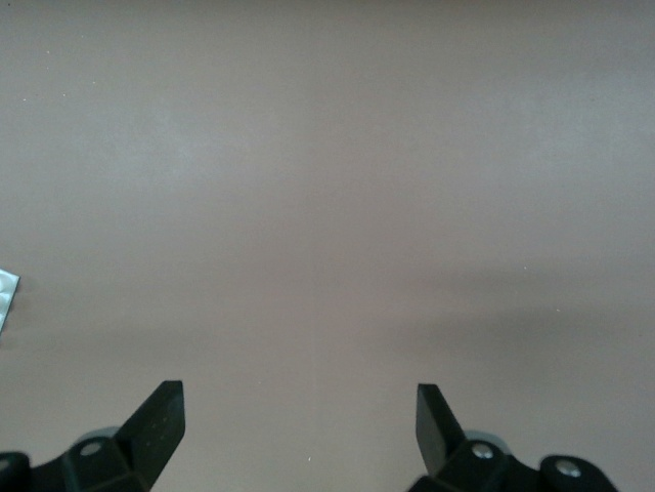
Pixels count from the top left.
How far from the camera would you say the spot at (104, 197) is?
The spot at (104, 197) is at a depth of 55.1 cm.
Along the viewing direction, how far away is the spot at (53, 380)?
From the viewpoint of this photo, the spot at (53, 380) is 58.7 cm away.
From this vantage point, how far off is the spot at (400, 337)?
Seen from the camera, the spot at (400, 337) lies at a depth of 56.8 cm.
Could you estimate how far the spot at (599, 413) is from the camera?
Seen from the camera, the spot at (599, 413) lies at a depth of 57.4 cm.
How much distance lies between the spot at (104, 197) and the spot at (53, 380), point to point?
The estimated distance from the spot at (53, 380) to the spot at (104, 197) is 28.9 cm.
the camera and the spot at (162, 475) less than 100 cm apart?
yes
